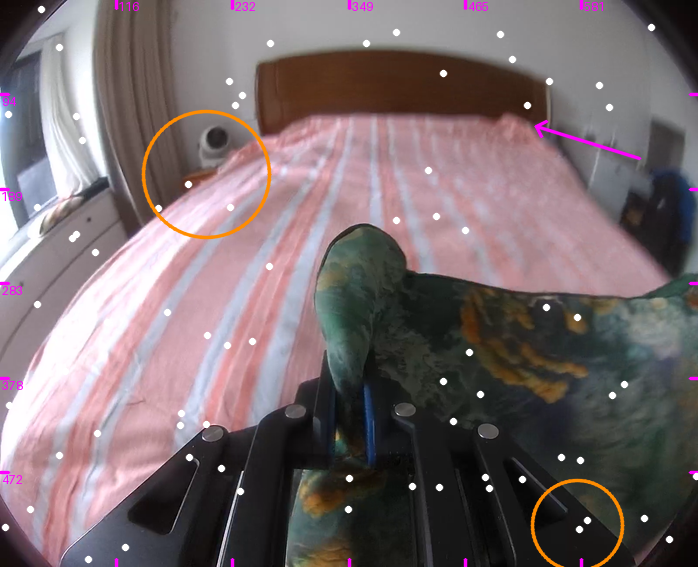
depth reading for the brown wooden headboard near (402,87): 1.22m
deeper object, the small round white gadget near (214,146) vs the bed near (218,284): The small round white gadget
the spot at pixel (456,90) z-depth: 1.17m
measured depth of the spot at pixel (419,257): 0.45m
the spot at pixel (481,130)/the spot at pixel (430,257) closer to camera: The spot at pixel (430,257)
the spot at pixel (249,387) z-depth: 0.26m
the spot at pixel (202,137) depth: 1.35m
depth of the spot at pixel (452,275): 0.40m
